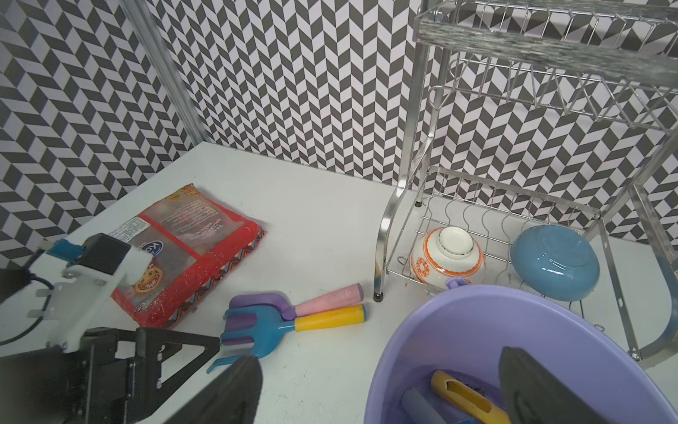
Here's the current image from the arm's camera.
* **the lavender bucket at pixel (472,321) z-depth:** 212 mm.
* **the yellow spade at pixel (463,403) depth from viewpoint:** 259 mm.
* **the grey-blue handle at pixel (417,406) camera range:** 269 mm.
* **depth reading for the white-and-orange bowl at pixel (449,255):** 317 mm.
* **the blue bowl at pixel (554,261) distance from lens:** 312 mm.
